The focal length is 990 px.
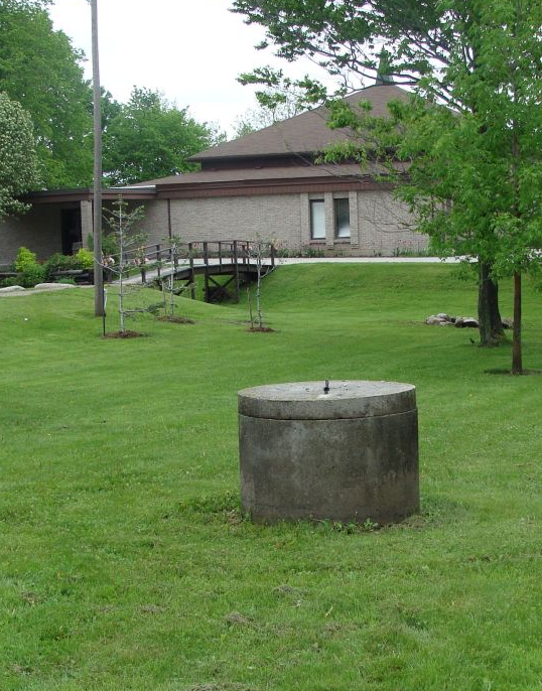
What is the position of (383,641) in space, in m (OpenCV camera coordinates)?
(0.56, 1.47, 4.90)

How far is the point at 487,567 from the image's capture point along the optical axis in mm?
6074

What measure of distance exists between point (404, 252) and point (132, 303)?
18.4 meters

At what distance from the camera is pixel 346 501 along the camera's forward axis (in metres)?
6.97

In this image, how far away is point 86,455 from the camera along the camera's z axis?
1029 cm

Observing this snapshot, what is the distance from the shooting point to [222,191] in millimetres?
47351

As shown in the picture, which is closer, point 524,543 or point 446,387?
point 524,543

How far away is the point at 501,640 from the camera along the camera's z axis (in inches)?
191

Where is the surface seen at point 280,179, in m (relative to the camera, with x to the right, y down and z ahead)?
(0.44, -7.68, 45.92)

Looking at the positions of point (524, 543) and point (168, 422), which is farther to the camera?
point (168, 422)

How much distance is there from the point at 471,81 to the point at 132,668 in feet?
44.0

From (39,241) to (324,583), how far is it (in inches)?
1866

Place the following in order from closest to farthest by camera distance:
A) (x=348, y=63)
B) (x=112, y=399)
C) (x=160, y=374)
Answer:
(x=112, y=399) < (x=160, y=374) < (x=348, y=63)

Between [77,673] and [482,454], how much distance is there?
6295mm

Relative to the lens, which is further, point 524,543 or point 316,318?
point 316,318

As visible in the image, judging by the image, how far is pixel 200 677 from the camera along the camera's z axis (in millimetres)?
4553

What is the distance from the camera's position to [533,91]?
1565 cm

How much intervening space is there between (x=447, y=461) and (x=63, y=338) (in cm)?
1603

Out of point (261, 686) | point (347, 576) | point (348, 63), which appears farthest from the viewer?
point (348, 63)

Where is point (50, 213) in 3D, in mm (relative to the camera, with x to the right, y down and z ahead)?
(-11335, -6820, 51123)

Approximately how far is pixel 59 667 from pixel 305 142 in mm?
43438

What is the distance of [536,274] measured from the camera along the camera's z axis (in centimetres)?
1607

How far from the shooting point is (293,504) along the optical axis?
707cm
